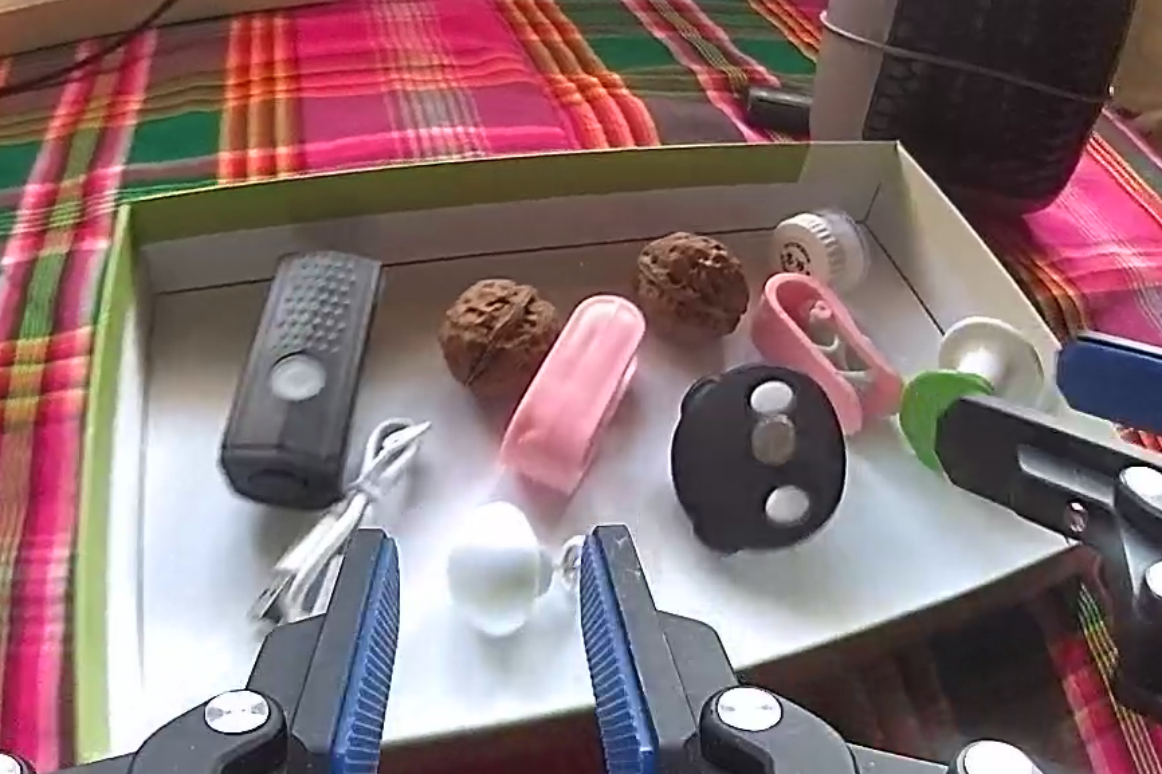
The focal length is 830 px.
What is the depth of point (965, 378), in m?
0.180
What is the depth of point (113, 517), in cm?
15.7
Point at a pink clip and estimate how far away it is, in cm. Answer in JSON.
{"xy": [557, 425], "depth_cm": 17.9}
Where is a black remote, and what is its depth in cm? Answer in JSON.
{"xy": [282, 450], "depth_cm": 16.9}
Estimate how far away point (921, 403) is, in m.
0.192
